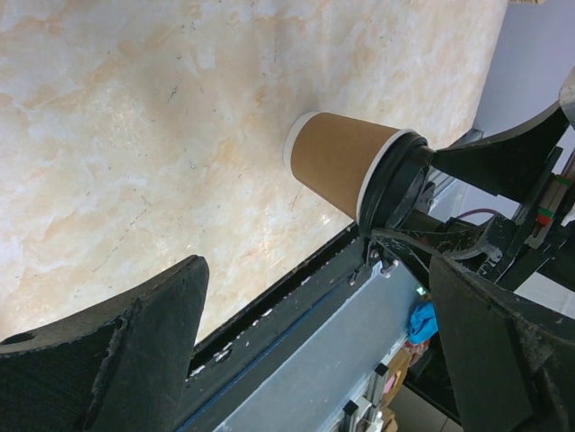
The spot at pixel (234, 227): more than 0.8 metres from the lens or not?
nope

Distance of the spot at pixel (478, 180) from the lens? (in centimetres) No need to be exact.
around 29 centimetres

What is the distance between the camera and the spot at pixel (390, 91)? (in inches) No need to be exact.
around 17 inches

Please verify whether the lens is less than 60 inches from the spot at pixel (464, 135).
yep

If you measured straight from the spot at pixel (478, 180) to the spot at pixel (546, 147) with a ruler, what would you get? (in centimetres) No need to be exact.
around 6 centimetres

